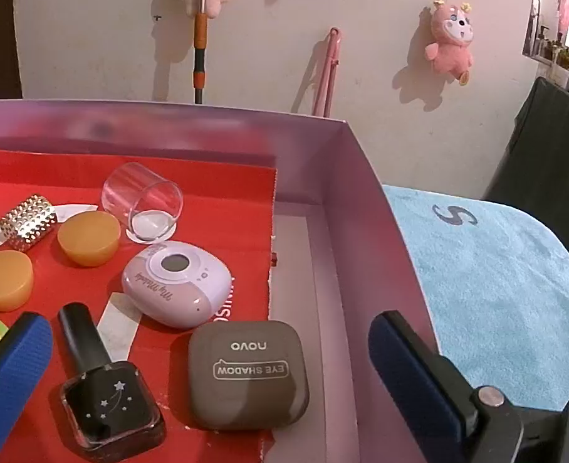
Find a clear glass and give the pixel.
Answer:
(144, 202)

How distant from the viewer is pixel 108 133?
0.236m

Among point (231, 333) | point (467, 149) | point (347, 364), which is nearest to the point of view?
point (231, 333)

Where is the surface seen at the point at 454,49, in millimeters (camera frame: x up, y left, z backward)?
(512, -527, -965)

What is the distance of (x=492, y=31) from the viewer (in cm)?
100.6

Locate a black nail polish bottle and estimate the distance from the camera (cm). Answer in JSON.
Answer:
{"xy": [108, 390], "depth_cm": 12.4}

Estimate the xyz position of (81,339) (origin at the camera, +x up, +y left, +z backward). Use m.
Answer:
(-0.049, 0.085, -0.144)

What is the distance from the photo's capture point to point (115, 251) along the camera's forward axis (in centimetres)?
20.3

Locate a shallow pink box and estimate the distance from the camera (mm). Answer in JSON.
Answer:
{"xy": [358, 220], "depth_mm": 205}

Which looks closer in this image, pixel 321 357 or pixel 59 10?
pixel 321 357

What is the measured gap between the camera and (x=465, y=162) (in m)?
1.302

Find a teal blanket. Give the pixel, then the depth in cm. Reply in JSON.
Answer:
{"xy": [522, 303], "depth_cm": 23.1}

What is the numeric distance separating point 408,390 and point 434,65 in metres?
1.129

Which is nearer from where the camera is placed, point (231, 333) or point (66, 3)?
point (231, 333)

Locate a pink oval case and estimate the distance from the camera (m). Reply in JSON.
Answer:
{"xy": [177, 283], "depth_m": 0.169}

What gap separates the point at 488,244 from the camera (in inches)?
11.03

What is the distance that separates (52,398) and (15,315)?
0.176 feet

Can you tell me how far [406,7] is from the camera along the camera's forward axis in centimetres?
97.5

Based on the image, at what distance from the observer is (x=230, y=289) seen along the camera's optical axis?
7.30 inches

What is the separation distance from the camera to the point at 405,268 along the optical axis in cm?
14.3

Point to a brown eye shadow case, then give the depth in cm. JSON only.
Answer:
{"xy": [248, 374], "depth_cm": 14.4}

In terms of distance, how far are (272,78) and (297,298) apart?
1.038 meters

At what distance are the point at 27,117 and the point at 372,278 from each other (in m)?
0.251
